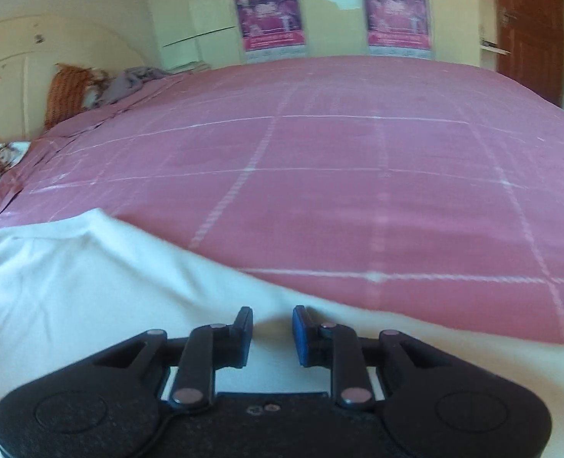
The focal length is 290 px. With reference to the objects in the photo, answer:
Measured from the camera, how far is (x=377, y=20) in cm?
142.8

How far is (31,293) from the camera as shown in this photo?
243 mm

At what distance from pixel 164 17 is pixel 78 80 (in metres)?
1.07

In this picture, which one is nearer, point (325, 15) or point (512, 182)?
point (512, 182)

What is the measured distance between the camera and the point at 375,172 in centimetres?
34.0

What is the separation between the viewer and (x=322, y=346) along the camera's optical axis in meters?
0.09

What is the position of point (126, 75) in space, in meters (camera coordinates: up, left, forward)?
(0.797, 0.780, 1.143)

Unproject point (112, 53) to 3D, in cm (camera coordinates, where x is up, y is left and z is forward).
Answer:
(110.7, 102.5, 128.1)

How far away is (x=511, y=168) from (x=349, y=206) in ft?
0.94

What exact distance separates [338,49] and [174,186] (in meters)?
1.78

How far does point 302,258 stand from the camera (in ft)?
0.81

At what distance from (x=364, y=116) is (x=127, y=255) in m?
0.45

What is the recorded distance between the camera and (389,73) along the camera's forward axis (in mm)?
762

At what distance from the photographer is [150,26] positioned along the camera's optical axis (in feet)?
5.22

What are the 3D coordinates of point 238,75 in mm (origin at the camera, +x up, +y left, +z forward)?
(596, 161, 985)

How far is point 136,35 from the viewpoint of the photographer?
1.47 meters

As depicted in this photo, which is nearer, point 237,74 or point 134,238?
point 134,238

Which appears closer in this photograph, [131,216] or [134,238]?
[134,238]

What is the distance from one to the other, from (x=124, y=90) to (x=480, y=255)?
1457 millimetres

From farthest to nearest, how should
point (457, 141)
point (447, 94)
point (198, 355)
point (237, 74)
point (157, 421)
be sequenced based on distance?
point (237, 74) > point (447, 94) > point (457, 141) > point (198, 355) > point (157, 421)

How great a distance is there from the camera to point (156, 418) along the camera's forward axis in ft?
0.14

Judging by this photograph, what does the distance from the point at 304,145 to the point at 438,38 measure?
1.85 m

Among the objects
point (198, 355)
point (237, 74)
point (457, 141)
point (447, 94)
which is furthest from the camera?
point (237, 74)
